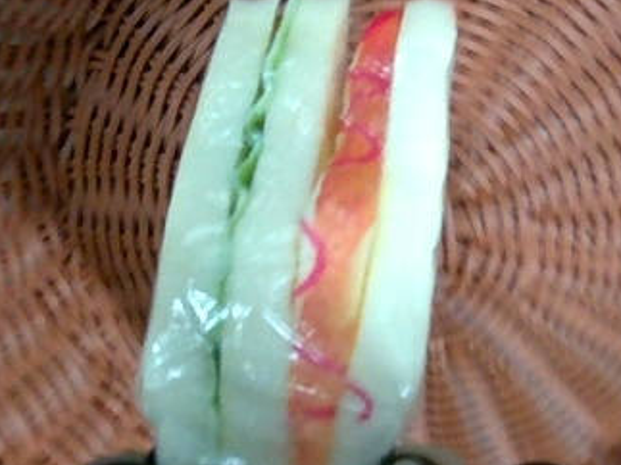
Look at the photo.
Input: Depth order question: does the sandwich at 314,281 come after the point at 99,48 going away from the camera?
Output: nope
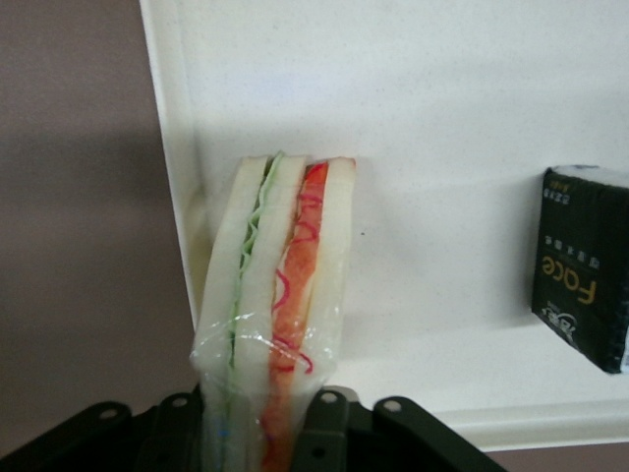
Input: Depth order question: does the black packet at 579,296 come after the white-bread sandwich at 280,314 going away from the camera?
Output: yep
